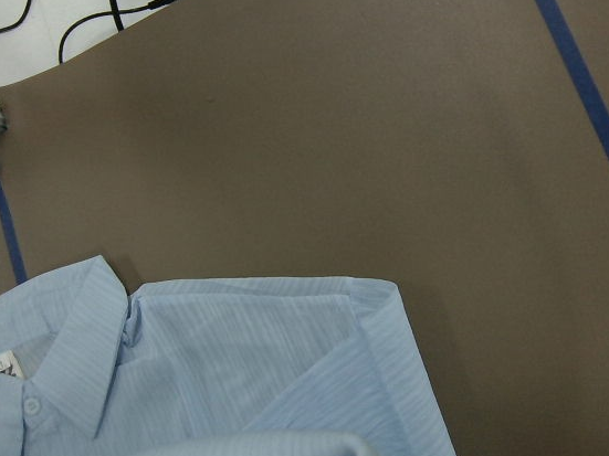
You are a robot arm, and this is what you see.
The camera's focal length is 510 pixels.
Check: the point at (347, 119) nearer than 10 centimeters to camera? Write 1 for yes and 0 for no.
0
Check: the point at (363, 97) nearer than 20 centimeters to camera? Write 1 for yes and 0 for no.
0
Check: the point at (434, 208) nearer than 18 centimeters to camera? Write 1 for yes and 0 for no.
0
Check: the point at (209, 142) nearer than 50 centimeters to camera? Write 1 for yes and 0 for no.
1
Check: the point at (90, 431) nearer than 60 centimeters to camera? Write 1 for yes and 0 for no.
1
